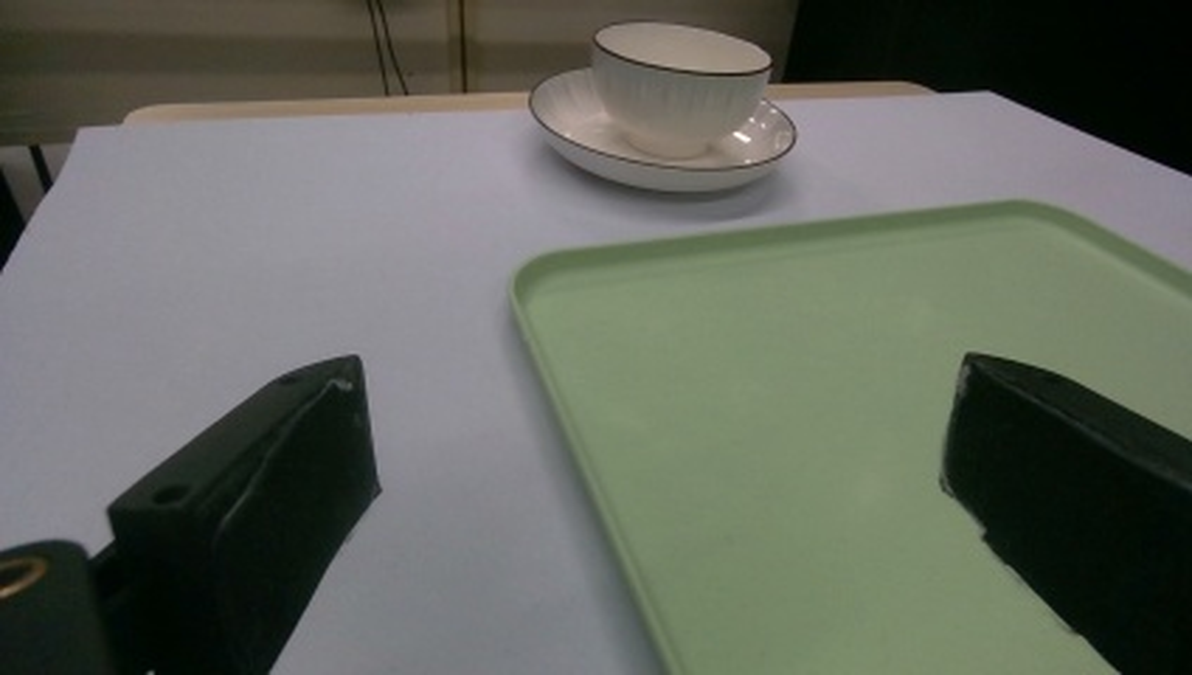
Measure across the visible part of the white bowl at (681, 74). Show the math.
Physical size: about 10.1 cm
Edges: (597, 90), (763, 90)
Size in the image = 763 - 597 = 166 px
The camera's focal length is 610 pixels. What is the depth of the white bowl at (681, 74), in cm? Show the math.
Depth = focal length * physical size / size in the image = 610 * 10.1 / 166 = 37.1 cm
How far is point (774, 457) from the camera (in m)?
0.23
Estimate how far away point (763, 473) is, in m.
0.22
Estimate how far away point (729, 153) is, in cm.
42.3
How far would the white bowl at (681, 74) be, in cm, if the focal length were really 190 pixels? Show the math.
Depth = focal length * physical size / size in the image = 190 * 10.1 / 166 = 11.6 cm
